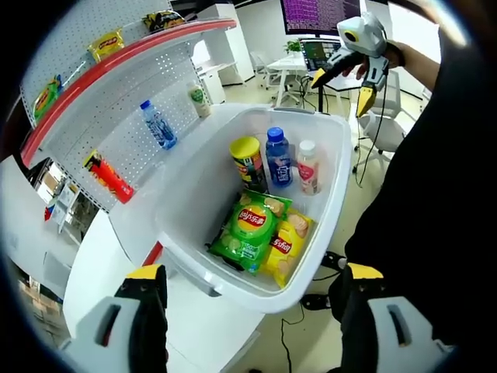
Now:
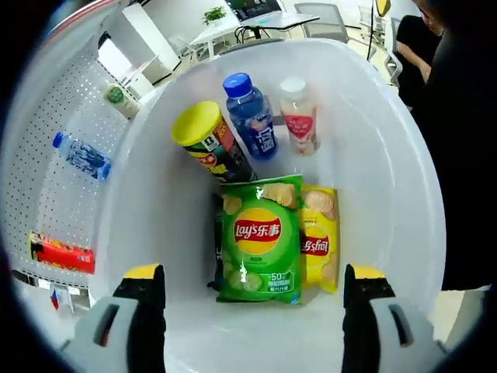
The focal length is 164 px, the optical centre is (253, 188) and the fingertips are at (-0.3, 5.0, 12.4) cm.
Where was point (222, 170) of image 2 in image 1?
[248, 179]
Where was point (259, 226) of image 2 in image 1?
[254, 216]
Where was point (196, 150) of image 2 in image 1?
[238, 161]
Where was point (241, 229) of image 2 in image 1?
[243, 214]
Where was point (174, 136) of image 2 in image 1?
[230, 149]
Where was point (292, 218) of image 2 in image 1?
[273, 221]
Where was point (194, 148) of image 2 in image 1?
[238, 160]
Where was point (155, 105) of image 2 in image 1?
[225, 125]
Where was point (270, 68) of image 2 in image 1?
[300, 129]
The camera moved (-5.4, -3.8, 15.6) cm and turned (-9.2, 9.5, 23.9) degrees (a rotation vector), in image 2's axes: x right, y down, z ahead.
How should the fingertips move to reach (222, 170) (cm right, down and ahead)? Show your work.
Match in image 1: (248, 179)
Lens distortion: small
With the camera's turn undone = (248, 179) rotated by (9.2, -9.5, -23.9) degrees = (212, 161)
Parallax in x = 212 - 222 = -10 px
Pixels from centre = 212 - 253 = -41 px
Depth = (focal length * move right - pixels from centre * move ahead) / parallax = (164 * (-5.4) - (-41) * 15.6) / (-10) = (-885.6 - (-639.6)) / (-10) = -246 / (-10) = 24.6 cm
Right of the camera: about -4.8 cm
Down from the camera: about -2.8 cm
Offset = (right, down, depth) - fingertips = (-4.8, -2.8, 24.6) - (-0.3, 5.0, 12.4) = (-4.5, -7.8, 12.2) cm
Would closing now pinch that exact spot? no
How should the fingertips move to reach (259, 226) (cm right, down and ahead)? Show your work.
Match in image 1: (254, 216)
Lens distortion: small
With the camera's turn undone = (254, 216) rotated by (9.2, -9.5, -23.9) degrees = (233, 193)
Parallax in y = 193 - 226 = -33 px
Pixels from centre = 193 - 188 = 5 px
Depth = (focal length * move down - pixels from centre * move ahead) / parallax = (164 * (-3.8) - 5 * 15.6) / (-33) = (-623.2 - 78) / (-33) = -701.2 / (-33) = 21.2 cm
Right of the camera = (x - centre x) * depth / focal length = (259 - 253) * 21.2 / 164 = 0.8 cm
Down from the camera = (y - centre y) * depth / focal length = (226 - 188) * 21.2 / 164 = 4.9 cm
Offset = (right, down, depth) - fingertips = (0.8, 4.9, 21.2) - (-0.3, 5.0, 12.4) = (1.1, -0.1, 8.8) cm
Would closing now pinch that exact spot? no
